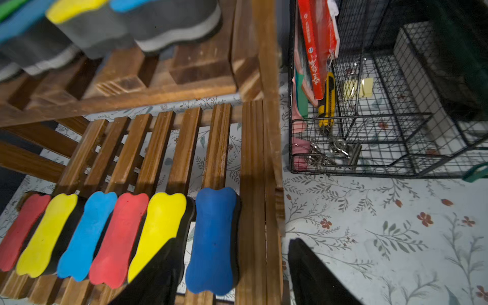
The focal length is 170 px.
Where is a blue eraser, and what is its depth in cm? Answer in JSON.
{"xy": [212, 273], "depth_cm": 12.7}
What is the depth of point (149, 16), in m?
0.07
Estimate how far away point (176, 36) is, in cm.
7.1
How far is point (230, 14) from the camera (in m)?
0.08
